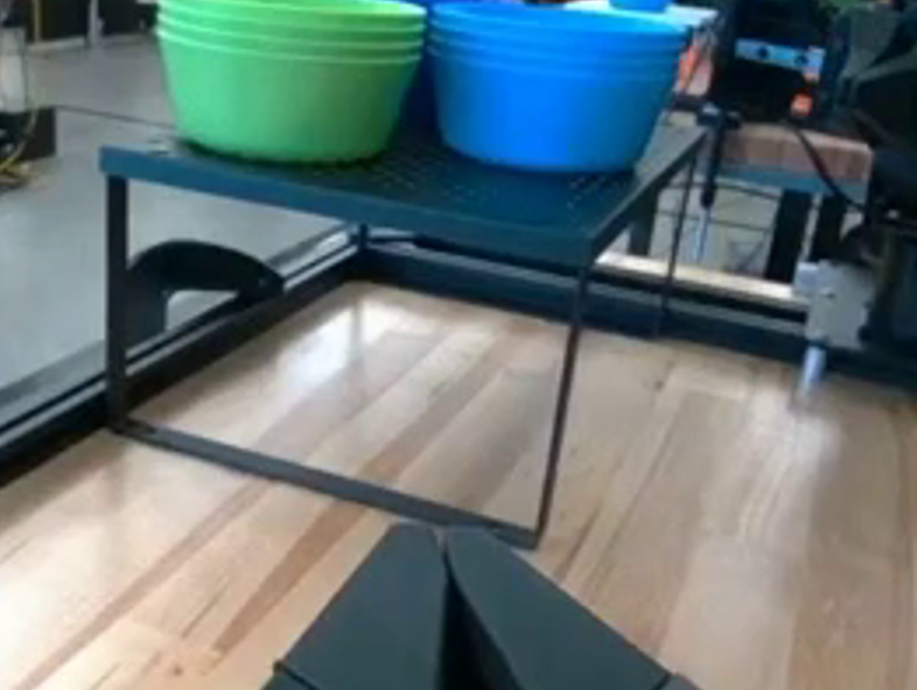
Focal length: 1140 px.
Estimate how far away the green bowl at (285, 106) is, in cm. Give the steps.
True span ~ 10.0 cm
Edges: (168, 92), (398, 112)
Span in pixels = sqrt((398 - 168)**2 + (112 - 92)**2) = 231 px
Distance = focal length * true span / span in pixels = 1140 * 10.0 / 231 = 49.4 cm
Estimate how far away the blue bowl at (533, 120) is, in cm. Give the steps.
True span ~ 10.0 cm
Edges: (437, 108), (654, 128)
Span in pixels = sqrt((654 - 437)**2 + (128 - 108)**2) = 218 px
Distance = focal length * true span / span in pixels = 1140 * 10.0 / 218 = 52.3 cm
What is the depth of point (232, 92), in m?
0.472
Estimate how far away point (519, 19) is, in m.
0.489
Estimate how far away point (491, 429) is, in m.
0.580
